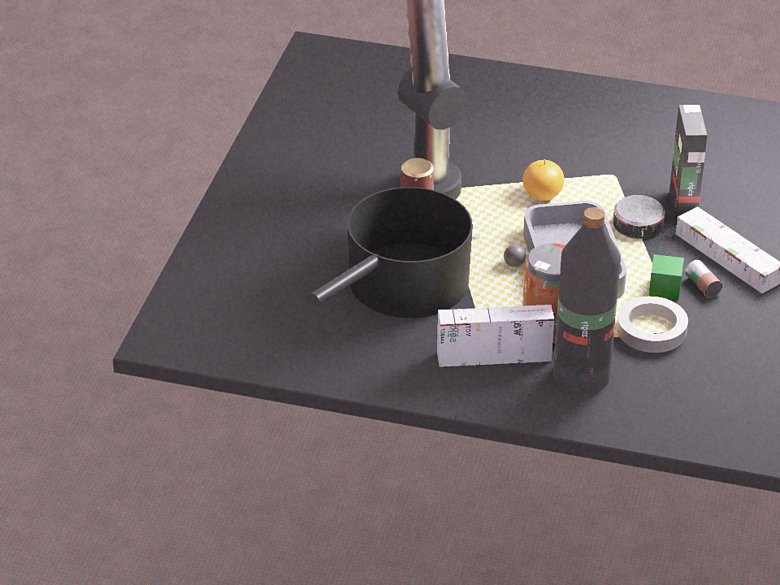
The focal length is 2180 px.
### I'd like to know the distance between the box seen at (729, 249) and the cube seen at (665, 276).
about 0.14 m

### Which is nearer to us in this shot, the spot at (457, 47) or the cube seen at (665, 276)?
the cube seen at (665, 276)

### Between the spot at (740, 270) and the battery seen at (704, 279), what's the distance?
about 0.08 m

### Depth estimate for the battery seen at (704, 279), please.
about 3.51 m

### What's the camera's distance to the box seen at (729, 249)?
about 3.56 m

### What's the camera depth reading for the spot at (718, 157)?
about 3.83 m

